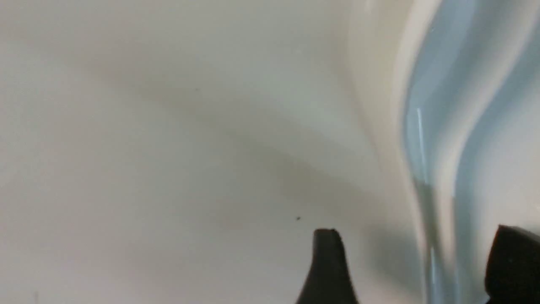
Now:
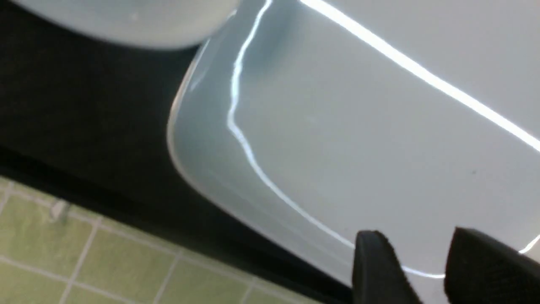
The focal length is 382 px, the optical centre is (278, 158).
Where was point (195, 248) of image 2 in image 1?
out of view
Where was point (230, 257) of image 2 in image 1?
out of view
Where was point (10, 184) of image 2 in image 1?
out of view
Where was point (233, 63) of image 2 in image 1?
out of view
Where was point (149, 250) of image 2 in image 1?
out of view
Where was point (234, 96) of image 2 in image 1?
out of view
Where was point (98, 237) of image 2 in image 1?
out of view
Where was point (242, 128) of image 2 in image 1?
out of view
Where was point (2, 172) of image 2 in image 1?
out of view
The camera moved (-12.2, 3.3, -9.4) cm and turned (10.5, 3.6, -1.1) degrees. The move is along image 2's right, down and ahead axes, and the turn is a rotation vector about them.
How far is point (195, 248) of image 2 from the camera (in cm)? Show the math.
In image 1: out of view, so can't triangulate
Depth by eye: about 22.2 cm
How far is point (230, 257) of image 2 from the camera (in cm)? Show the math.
In image 1: out of view, so can't triangulate
Depth by eye: about 22.6 cm
